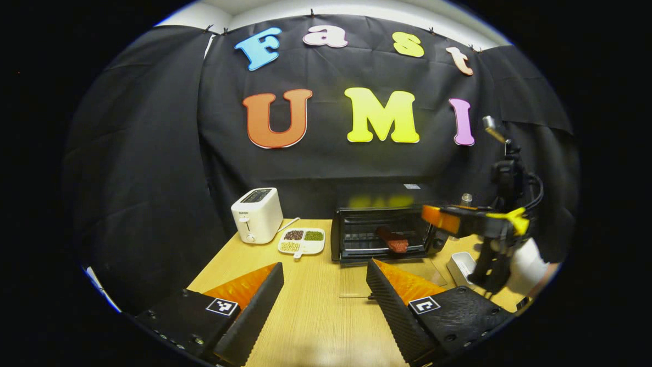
[request] Of pixel (259,109) and the black electric oven, which lies nearer to the camera? Answer "null" if you can't see it.
[reply] the black electric oven
[request] What's the distance from my viewpoint to the white toaster? [metres]
Answer "null" if you can't see it.
[reply] 0.47 m
